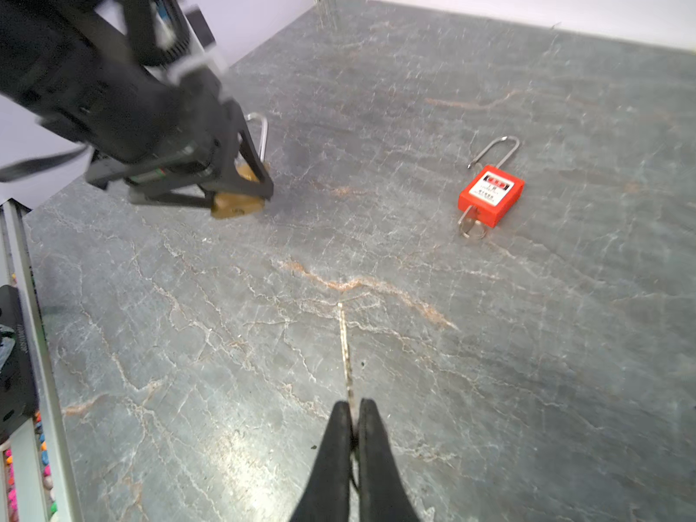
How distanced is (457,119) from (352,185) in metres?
0.149

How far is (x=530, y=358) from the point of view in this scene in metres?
0.213

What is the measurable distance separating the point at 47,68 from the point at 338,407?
19.3 cm

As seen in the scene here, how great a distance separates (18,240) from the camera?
1.452 ft

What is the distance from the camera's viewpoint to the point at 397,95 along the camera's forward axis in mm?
394

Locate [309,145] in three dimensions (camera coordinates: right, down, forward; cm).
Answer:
(-5.1, -14.4, 38.6)

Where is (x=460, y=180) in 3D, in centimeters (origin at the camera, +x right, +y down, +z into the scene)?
(11.8, -7.9, 30.1)

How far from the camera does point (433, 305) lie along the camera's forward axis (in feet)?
0.812

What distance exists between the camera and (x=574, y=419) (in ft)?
0.626

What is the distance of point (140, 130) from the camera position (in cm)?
17.7

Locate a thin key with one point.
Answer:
(345, 348)

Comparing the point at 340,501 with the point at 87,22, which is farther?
the point at 87,22

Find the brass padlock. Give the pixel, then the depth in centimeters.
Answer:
(237,210), 27.7 centimeters

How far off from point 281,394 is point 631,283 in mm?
283

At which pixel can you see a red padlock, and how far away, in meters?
(490, 195), 0.260 meters

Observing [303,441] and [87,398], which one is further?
[87,398]

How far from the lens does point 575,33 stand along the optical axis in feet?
1.213

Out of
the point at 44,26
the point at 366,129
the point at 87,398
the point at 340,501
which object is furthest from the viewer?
the point at 366,129

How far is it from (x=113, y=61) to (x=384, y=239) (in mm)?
226

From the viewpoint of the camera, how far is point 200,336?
0.943 feet

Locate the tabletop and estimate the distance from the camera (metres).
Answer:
(562, 362), 0.207 metres
